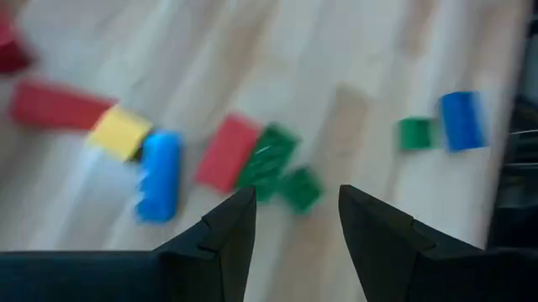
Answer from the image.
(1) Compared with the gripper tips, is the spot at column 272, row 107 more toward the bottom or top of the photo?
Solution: top
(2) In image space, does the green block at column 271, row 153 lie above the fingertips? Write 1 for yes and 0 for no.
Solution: 1
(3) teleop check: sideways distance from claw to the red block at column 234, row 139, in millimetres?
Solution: 40 mm left
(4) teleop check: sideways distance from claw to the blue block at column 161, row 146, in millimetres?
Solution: 90 mm left
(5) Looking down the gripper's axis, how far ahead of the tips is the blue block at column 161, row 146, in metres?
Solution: about 0.091 m
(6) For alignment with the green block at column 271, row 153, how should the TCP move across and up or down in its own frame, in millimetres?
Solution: 10 mm left, then 23 mm down
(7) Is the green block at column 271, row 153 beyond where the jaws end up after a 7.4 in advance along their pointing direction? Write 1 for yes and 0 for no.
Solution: 0
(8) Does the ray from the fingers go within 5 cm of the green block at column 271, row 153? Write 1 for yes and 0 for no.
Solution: 1
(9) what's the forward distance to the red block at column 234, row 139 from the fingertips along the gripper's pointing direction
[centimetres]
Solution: about 10.9 cm
